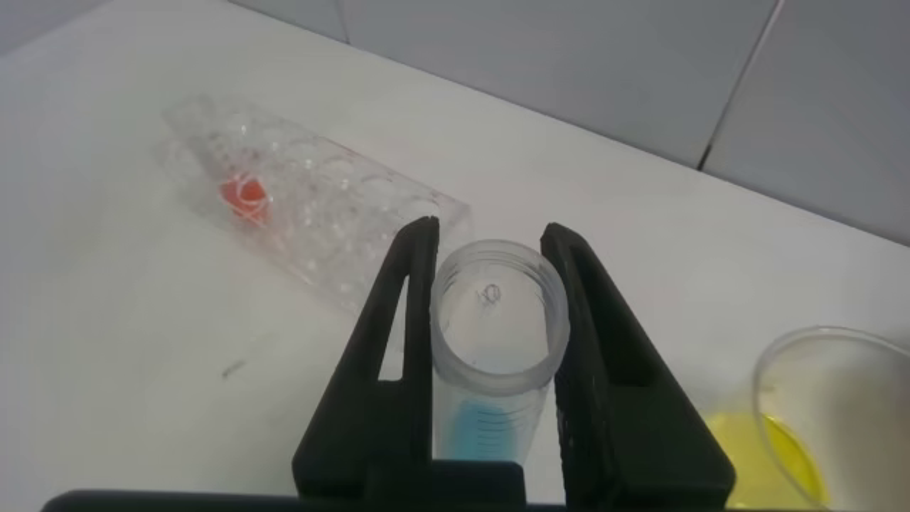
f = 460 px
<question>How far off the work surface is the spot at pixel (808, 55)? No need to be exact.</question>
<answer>11 centimeters</answer>
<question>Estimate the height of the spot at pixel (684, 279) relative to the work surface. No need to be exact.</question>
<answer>0 centimeters</answer>
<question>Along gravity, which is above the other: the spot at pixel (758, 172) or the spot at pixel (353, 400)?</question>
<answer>the spot at pixel (353, 400)</answer>
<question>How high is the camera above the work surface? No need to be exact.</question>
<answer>29 centimeters</answer>
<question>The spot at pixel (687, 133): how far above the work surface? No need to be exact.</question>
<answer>3 centimeters</answer>
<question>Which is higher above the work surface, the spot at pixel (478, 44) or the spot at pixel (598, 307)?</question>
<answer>the spot at pixel (598, 307)</answer>
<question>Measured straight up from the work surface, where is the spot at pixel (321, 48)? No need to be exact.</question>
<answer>0 centimeters</answer>
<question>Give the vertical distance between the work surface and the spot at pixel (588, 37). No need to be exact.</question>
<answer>9 centimeters</answer>
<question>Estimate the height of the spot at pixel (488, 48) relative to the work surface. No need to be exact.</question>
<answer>5 centimeters</answer>
